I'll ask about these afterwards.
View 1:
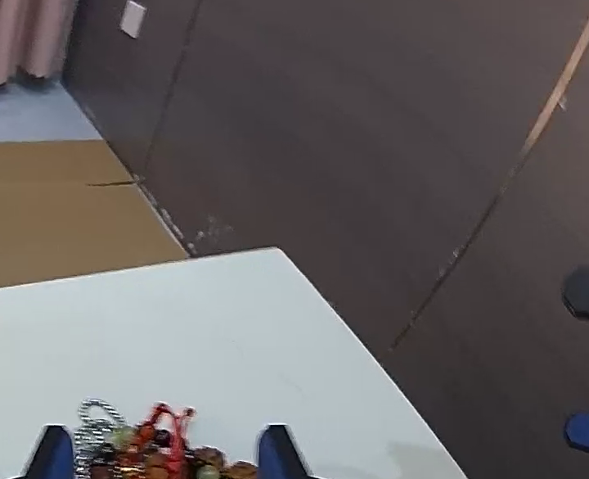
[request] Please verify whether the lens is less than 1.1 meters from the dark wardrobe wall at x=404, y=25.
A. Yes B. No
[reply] A
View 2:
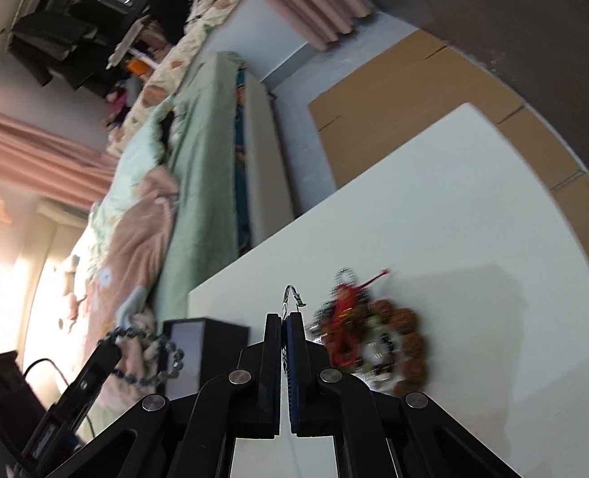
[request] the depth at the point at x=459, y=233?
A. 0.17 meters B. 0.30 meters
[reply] A
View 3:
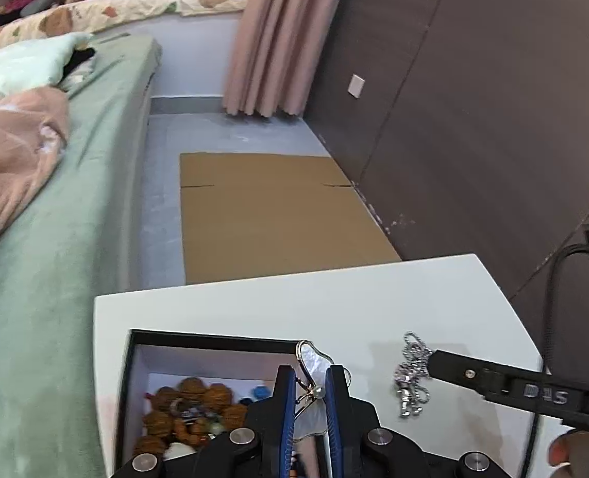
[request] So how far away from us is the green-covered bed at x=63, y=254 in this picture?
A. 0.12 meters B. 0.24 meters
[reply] B
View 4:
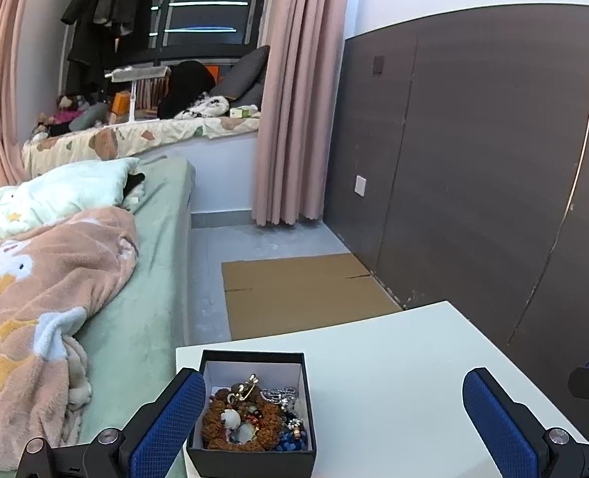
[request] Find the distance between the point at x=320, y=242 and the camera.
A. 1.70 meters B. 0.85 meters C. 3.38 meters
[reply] A
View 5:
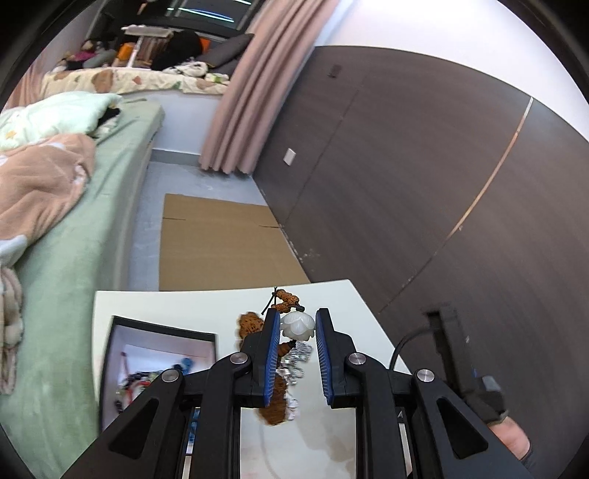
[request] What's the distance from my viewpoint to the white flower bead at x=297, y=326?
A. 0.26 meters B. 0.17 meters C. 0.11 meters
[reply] C
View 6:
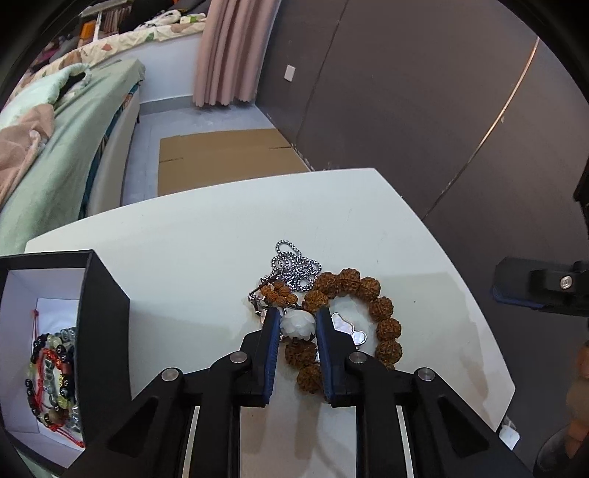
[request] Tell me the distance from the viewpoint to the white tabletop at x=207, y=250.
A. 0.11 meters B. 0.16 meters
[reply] B
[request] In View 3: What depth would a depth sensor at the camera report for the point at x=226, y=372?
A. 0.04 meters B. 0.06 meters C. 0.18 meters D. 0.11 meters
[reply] C
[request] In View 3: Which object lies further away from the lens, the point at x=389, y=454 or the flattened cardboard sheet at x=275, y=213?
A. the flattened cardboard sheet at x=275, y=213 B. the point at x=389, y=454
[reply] A
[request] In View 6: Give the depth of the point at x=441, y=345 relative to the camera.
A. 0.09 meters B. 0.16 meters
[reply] B
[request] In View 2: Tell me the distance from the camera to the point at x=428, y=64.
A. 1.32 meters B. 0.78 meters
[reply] B
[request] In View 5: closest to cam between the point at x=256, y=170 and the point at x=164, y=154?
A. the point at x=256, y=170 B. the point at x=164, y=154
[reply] B
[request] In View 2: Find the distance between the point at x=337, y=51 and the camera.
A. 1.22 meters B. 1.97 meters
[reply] A
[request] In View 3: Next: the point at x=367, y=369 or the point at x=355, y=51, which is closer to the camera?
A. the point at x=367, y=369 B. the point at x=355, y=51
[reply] A
